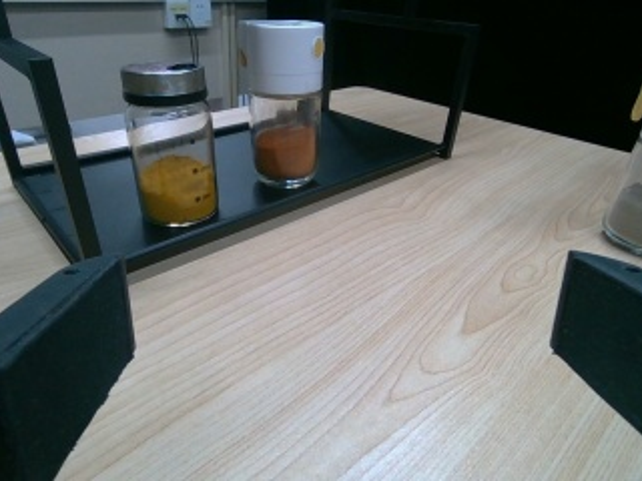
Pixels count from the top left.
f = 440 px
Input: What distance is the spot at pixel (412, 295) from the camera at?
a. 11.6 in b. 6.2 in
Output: a
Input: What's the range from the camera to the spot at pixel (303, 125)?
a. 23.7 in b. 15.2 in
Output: b
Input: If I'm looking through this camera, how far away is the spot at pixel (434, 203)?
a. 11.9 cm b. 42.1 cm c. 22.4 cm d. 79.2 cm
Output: b
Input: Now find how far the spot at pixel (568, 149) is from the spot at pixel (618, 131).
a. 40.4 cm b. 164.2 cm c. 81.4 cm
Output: a
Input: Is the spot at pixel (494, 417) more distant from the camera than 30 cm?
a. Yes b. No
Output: b
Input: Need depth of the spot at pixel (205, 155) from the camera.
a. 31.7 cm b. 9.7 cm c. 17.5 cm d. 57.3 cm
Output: a
